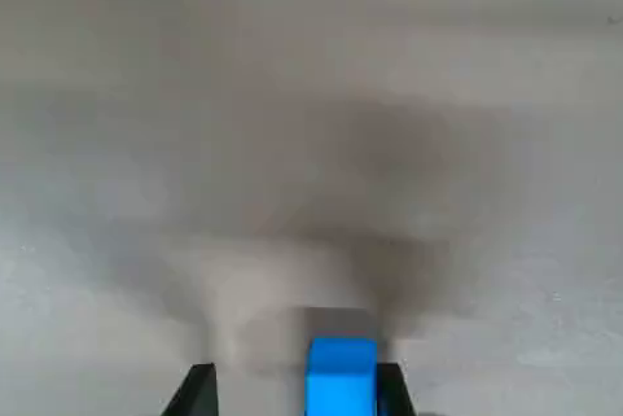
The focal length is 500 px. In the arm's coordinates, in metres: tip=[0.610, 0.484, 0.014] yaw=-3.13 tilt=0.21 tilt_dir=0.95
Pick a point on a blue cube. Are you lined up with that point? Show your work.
Blue cube: pixel (341, 392)
Spot straight below the gripper: (302, 371)
Offset right in the image ~ 0.014 m
Offset up in the image ~ 0.010 m (measured parallel to the ground, though from here the point appears below the landing spot)
Image right, in the arm's axes = (cos(yaw), sin(yaw)) = (cos(-3.13), sin(-3.13)) = (-1.000, -0.012)
Image up, in the arm's axes = (-sin(yaw), cos(yaw)) = (0.012, -1.000)
Move = offset right * image right + offset up * image up = 0.014 * (-1.000, -0.012) + 0.010 * (0.012, -1.000) = (-0.014, -0.010) m
Target = tip + move = (0.610, 0.484) + (-0.014, -0.010) = (0.596, 0.474) m
Length of the move = sqrt((-0.014)**2 + (-0.010)**2) = 0.017 m
Lined up (within 0.02 m)? 0.017 < 0.02, so yes
